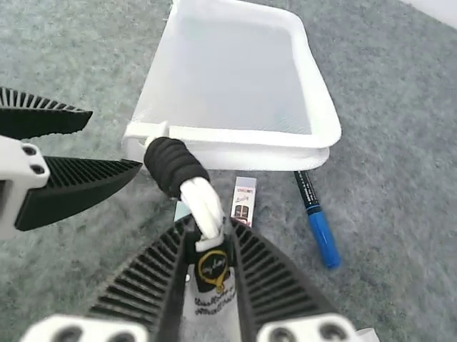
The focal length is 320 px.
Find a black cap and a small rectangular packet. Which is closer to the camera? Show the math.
Black cap: pixel (171, 163), depth ≈ 12.2 cm
Small rectangular packet: pixel (244, 201), depth ≈ 23.8 cm
Compare the depths: 12.2 < 23.8
Closer: black cap
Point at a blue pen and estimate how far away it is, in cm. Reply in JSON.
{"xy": [318, 221], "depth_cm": 23.8}
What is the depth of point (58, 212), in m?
0.132
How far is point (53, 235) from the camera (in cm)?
23.3
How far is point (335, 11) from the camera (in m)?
0.355
